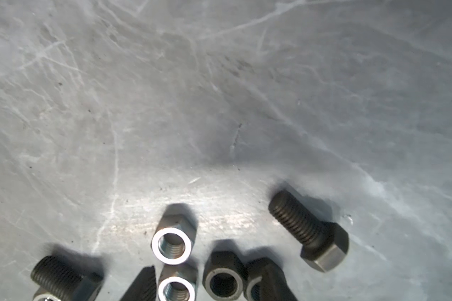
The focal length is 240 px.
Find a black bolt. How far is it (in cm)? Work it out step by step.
Pixel: (54, 276)
Edges: (36, 264), (74, 289)
Span in the image = sqrt((74 - 36)^2 + (289 - 264)^2) = 45 px
Real span: about 2.9 cm
Distance = focal length * real span / span in the image = 240 * 2.9 / 45 = 15.5 cm
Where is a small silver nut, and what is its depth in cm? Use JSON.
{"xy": [177, 289], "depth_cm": 15.2}
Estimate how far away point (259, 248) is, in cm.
14.7
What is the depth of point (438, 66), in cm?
11.9
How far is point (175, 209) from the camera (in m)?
0.147
